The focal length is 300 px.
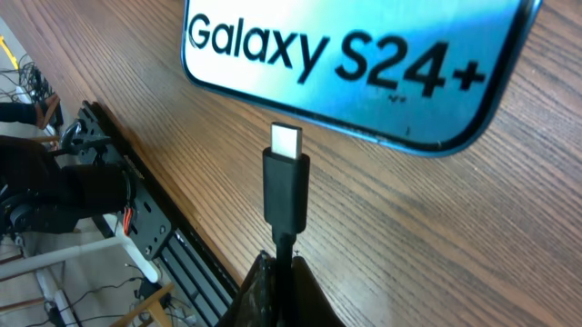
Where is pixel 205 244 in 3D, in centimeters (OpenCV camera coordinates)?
(-9.8, 9.8, 34.9)

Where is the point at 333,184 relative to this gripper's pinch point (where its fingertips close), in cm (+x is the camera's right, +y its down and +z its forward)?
(4.2, -1.4, 18.1)

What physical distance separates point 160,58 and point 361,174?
293 mm

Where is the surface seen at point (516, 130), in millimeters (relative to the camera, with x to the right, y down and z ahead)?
(165, -23, 211)

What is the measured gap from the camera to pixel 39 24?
1.682ft

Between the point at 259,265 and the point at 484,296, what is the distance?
22.6cm

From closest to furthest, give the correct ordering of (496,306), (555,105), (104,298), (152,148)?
1. (555,105)
2. (496,306)
3. (152,148)
4. (104,298)

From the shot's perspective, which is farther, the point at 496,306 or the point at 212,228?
the point at 212,228

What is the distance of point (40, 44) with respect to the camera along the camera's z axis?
515 mm

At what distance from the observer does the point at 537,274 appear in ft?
0.69

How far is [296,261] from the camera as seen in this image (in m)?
0.09

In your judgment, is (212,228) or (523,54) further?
(212,228)

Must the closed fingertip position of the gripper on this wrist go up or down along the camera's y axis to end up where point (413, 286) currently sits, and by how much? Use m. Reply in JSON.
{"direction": "down", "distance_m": 0.070}

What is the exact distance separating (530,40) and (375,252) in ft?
0.65

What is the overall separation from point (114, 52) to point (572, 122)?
1.676 feet

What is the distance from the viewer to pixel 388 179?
0.830 ft

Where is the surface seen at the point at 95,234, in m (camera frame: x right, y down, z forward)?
(-1.159, 0.436, 1.753)

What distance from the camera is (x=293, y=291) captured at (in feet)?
0.23

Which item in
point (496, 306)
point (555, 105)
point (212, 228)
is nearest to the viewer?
point (555, 105)

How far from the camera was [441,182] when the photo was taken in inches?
9.24

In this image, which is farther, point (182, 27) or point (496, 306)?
point (182, 27)

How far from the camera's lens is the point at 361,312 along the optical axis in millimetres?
268

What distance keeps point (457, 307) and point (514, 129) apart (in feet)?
0.47

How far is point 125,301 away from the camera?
1.71 m

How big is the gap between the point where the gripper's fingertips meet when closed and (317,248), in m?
0.20

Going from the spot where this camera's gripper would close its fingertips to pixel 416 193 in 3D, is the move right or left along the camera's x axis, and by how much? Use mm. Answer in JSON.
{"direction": "right", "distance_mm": 106}

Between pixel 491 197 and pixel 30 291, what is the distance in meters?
3.12
